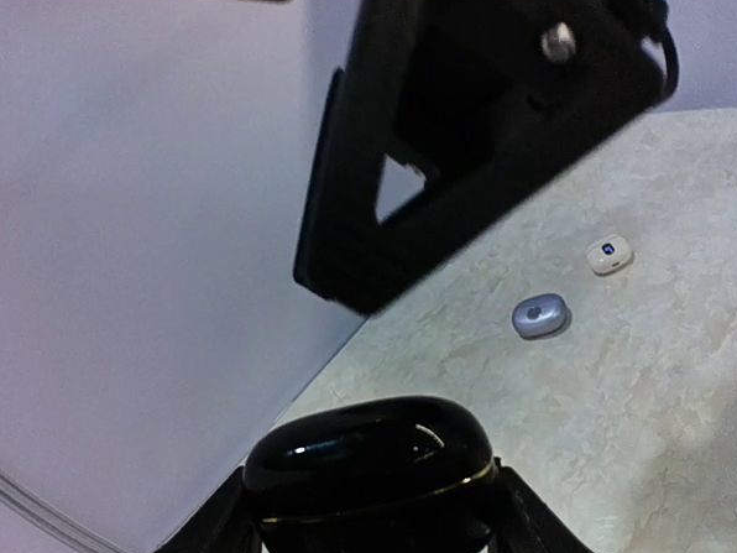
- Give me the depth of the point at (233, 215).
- 55.8 cm
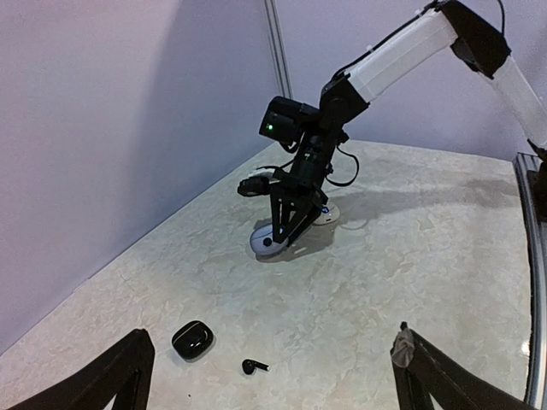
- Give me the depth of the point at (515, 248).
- 35.1 cm
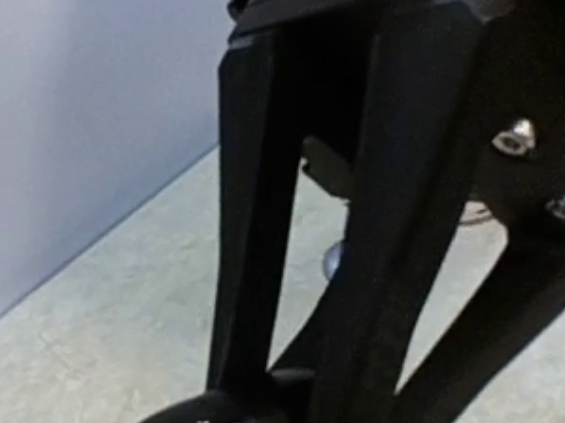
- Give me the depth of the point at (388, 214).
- 8.9 cm
